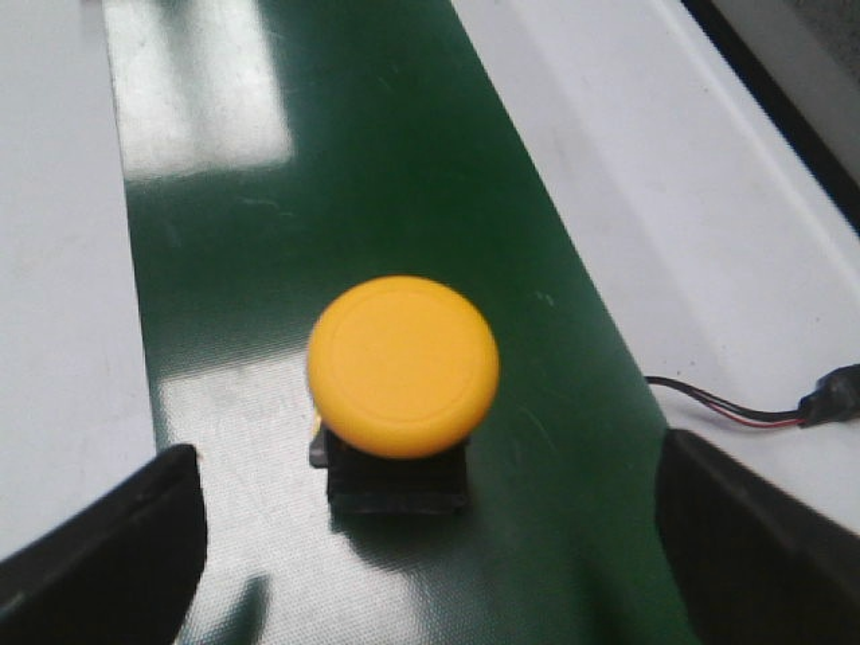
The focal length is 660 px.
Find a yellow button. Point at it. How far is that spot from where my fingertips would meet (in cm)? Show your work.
Where the fingertips would meet: pixel (442, 488), depth: about 11.7 cm
Yellow button: pixel (401, 352), depth: about 12.3 cm
Forward = object depth - fingertip depth = 12.3 - 11.7 = 0.6 cm
Right of the fingertips: about -0.8 cm
Down from the fingertips: about -2.3 cm
Total distance = sqrt(forward^2 + right^2 + down^2) = sqrt(0.6^2 + (-0.8)^2 + (-2.3)^2) = 2.5 cm
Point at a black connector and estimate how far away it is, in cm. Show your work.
Position in the image: (835, 402)
Edge pixels: (826, 375), (834, 421)
Apparent span = sqrt((834 - 826)^2 + (421 - 375)^2) = 47 px
Real span: about 1.9 cm
Distance from the camera = focal length * real span / apparent span = 660 * 1.9 / 47 = 26.7 cm
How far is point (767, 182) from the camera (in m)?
0.348
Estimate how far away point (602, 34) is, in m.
0.395
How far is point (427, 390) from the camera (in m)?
0.119
